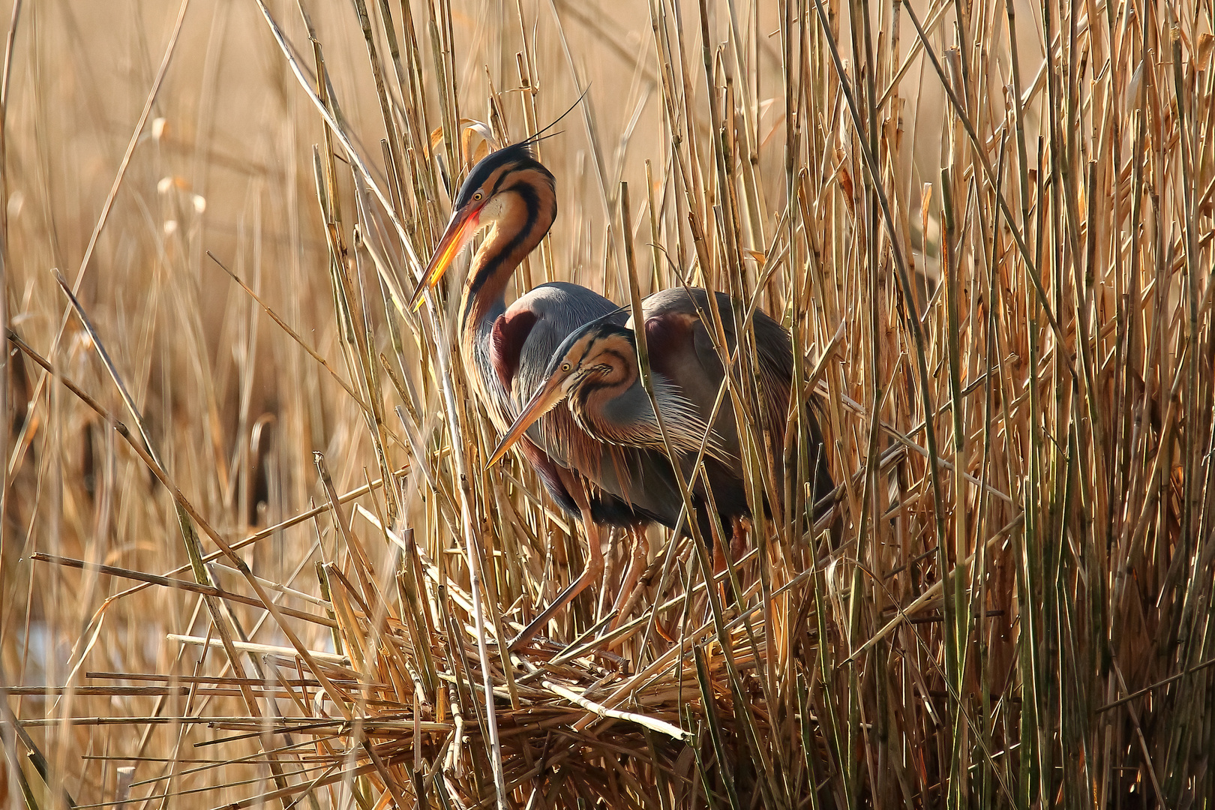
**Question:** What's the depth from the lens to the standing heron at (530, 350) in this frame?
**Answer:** 143.9 centimetres.

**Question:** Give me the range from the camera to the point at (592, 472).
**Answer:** 145.0 centimetres.

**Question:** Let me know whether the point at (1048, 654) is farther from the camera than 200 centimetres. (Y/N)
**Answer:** N.

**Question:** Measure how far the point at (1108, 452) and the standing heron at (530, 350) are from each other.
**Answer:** 53.6 centimetres.

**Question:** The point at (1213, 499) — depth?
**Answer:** 110.6 centimetres.

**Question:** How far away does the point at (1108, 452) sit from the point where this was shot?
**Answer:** 111.6 centimetres.

